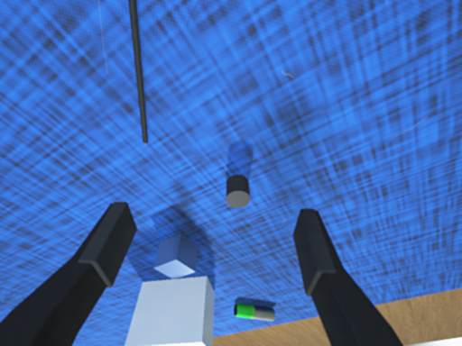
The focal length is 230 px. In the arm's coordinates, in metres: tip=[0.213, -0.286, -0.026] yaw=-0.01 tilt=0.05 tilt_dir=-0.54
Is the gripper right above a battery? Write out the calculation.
Battery: at (254, 312)
Going straight down, the gripper lands at: (218, 139)
Offset right in the picture ≈ 0.051 m
Offset up in the picture ≈ -0.304 m
Picture right, in the arm's axes = (cos(yaw), sin(yaw)) = (cos(-0.01), sin(-0.01)) = (1.000, -0.010)
Picture up, in the arm's axes = (-sin(yaw), cos(yaw)) = (0.010, 1.000)
Move = offset right · picture right + offset up · picture up = 0.051 · (1.000, -0.010) + (-0.304) · (0.010, 1.000) = (0.048, -0.305) m
New position = tip + move = (0.213, -0.286) + (0.048, -0.305) = (0.261, -0.591) m
Length of the move = √(0.048² + (-0.305)²) = 0.309 m
Lined up (within 0.02 m)? 0.309 ≥ 0.02, so no
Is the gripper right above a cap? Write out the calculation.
Cap: at (237, 191)
Going straight down, the gripper lands at: (218, 139)
Offset right in the picture ≈ 0.014 m
Offset up in the picture ≈ -0.034 m
Picture right, in the arm's axes = (cos(yaw), sin(yaw)) = (cos(-0.01), sin(-0.01)) = (1.000, -0.010)
Picture up, in the arm's axes = (-sin(yaw), cos(yaw)) = (0.010, 1.000)
Move = offset right · picture right + offset up · picture up = 0.014 · (1.000, -0.010) + (-0.034) · (0.010, 1.000) = (0.014, -0.034) m
New position = tip + move = (0.213, -0.286) + (0.014, -0.034) = (0.227, -0.320) m
Length of the move = √(0.014² + (-0.034)²) = 0.037 m
Lined up (within 0.02 m)? 0.037 ≥ 0.02, so no
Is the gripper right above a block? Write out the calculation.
Block: at (177, 257)
Going straight down, the gripper lands at: (218, 139)
Offset right in the picture ≈ -0.040 m
Offset up in the picture ≈ -0.116 m
Picture right, in the arm's axes = (cos(yaw), sin(yaw)) = (cos(-0.01), sin(-0.01)) = (1.000, -0.010)
Picture up, in the arm's axes = (-sin(yaw), cos(yaw)) = (0.010, 1.000)
Move = offset right · picture right + offset up · picture up = -0.040 · (1.000, -0.010) + (-0.116) · (0.010, 1.000) = (-0.041, -0.116) m
New position = tip + move = (0.213, -0.286) + (-0.041, -0.116) = (0.172, -0.402) m
Length of the move = √((-0.041)² + (-0.116)²) = 0.123 m
Lined up (within 0.02 m)? 0.123 ≥ 0.02, so no
